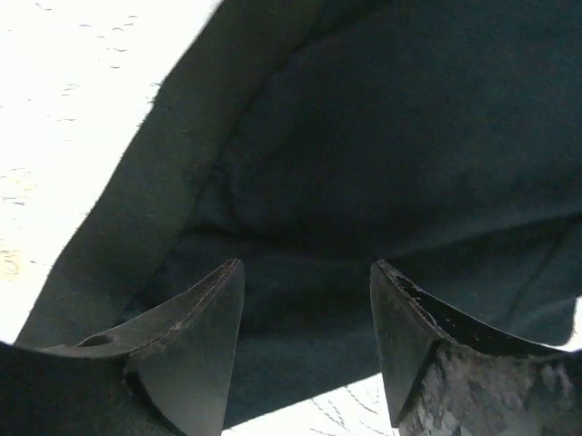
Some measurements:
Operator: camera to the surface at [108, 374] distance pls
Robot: 5.2 cm
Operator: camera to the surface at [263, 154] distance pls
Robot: 18.1 cm
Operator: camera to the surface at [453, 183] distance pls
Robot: 17.9 cm
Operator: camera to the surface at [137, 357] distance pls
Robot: 6.1 cm
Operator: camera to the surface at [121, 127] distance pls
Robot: 17.5 cm
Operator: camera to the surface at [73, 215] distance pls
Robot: 18.4 cm
